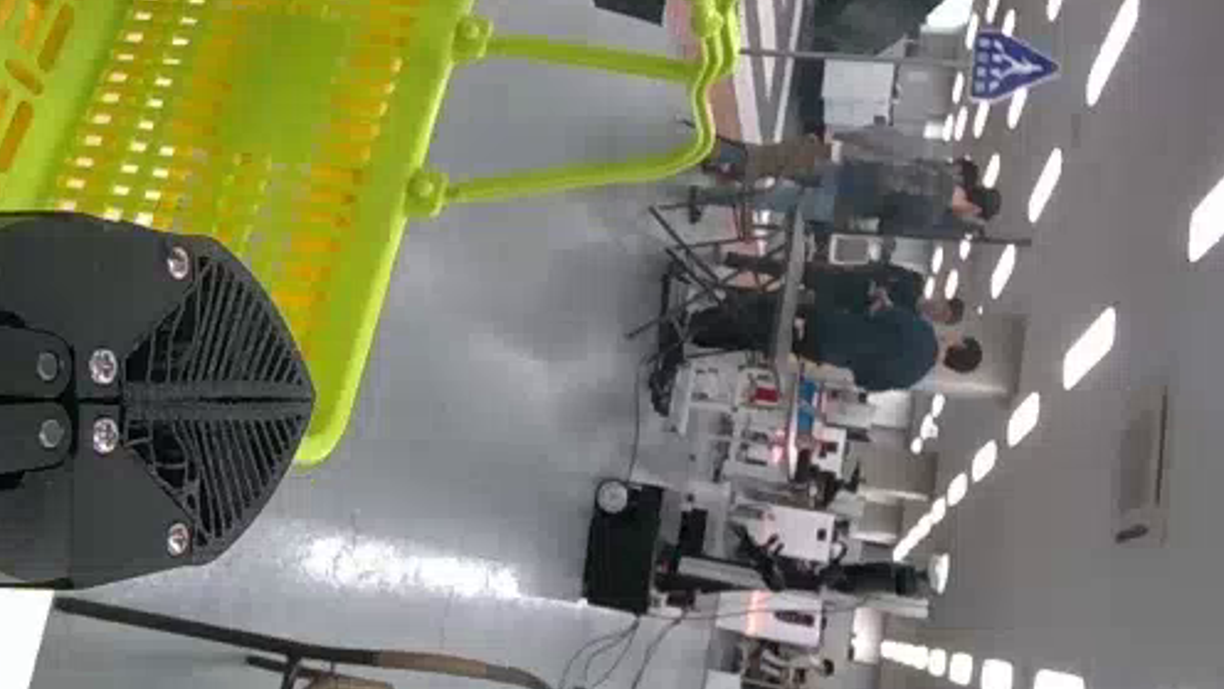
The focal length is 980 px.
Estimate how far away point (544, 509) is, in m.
3.814
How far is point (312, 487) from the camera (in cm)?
213.1
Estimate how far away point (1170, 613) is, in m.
4.509
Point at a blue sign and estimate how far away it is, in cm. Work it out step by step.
Pixel: (1008, 67)
Opposite edges: (973, 63), (1054, 72)
Apparent size = √((1054 − 973)² + (72 − 63)²) = 81 px
Actual size ≈ 45.9 cm
Depth = focal length × actual size ÷ apparent size = 980 × 45.9 ÷ 81 = 555.3 cm
